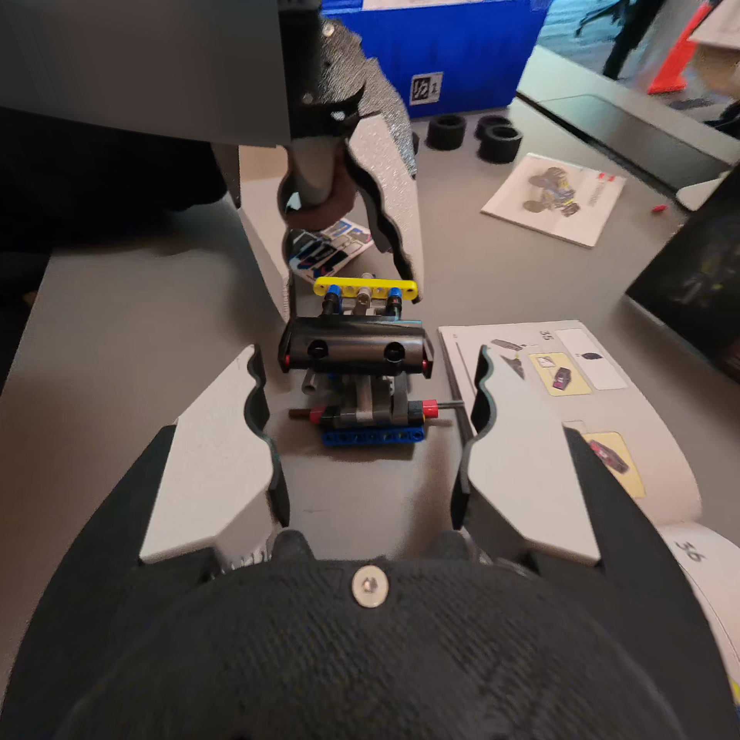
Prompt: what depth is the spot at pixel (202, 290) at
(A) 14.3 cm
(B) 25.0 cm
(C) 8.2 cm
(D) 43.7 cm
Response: (B)

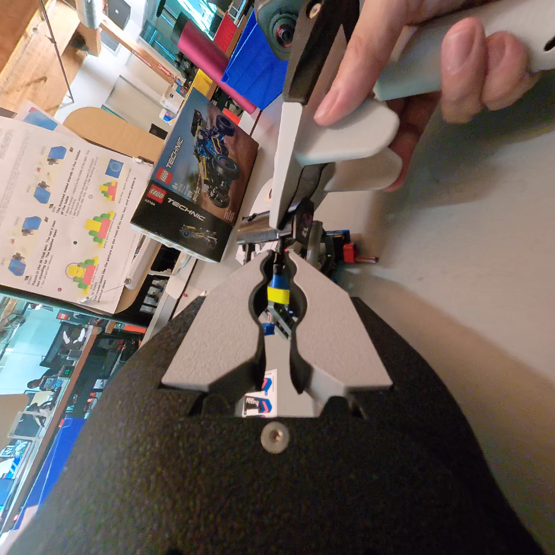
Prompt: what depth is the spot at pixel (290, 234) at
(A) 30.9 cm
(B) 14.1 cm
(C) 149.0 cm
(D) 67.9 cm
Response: (B)

